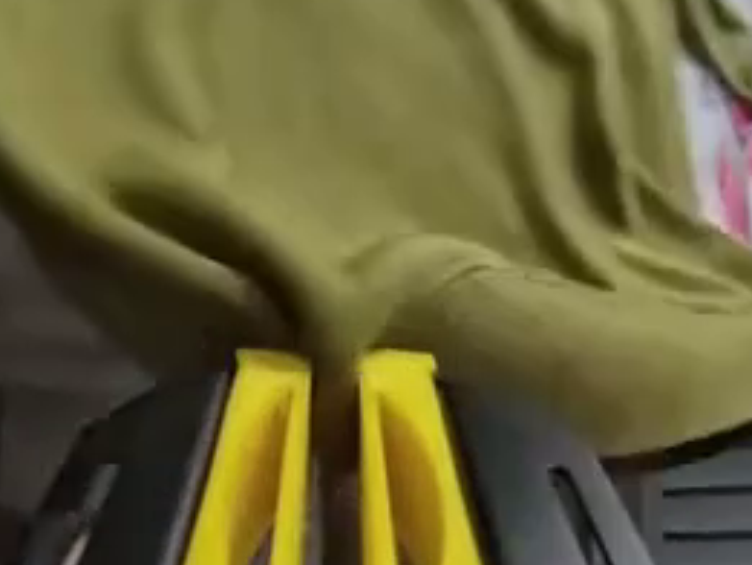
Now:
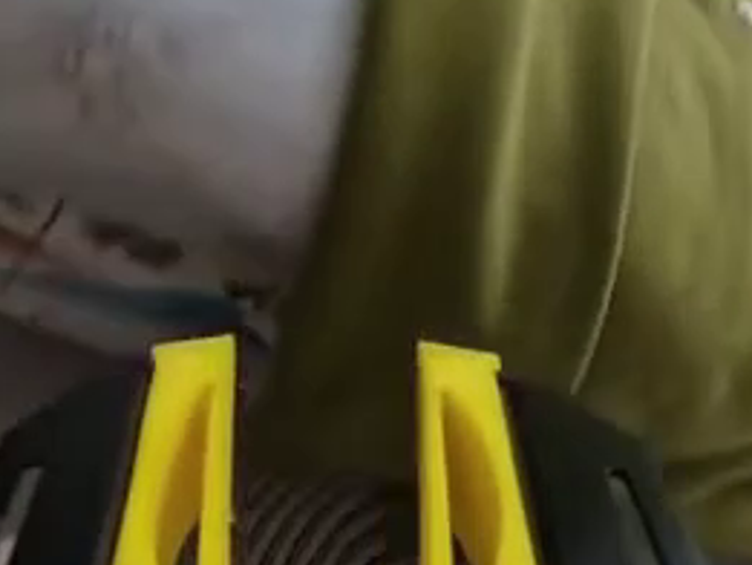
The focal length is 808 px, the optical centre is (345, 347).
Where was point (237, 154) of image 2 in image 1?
out of view
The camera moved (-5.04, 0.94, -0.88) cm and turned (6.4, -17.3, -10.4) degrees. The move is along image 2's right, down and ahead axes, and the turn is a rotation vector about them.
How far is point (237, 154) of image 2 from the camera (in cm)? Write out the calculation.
Match in image 1: out of view, so can't triangulate
Depth by eye ≈ 23.4 cm
